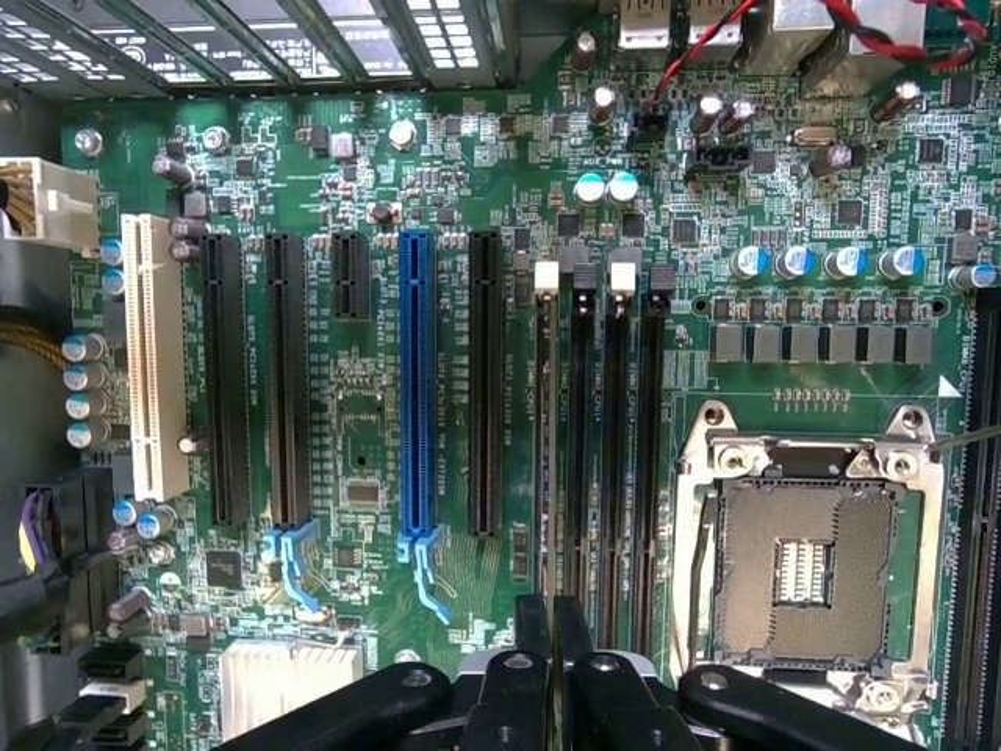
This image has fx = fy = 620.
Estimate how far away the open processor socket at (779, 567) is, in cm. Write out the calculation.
Physical size ≈ 7.7 cm
Opposite edges: (673, 563), (935, 574)
Size in pixels = √((935 - 673)² + (574 - 563)²) = 262 px
Distance from the camera = focal length × physical size / size in pixels = 620 × 7.7 / 262 = 18.2 cm
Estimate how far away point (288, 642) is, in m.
0.201
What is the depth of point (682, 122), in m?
0.177
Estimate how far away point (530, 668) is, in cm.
9.8
